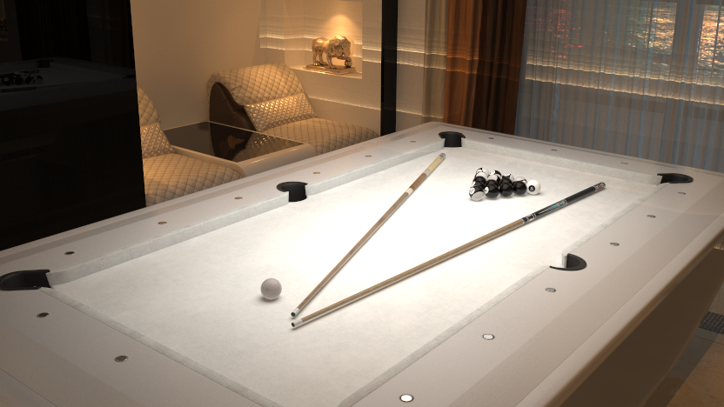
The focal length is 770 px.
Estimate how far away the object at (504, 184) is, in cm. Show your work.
Edges: (468, 191), (539, 183)
Physical size ≈ 27.6 cm
Apparent size = sqrt((539 - 468)^2 + (191 - 183)^2) = 71 px
Distance = focal length * physical size / apparent size = 770 * 27.6 / 71 = 299.3 cm
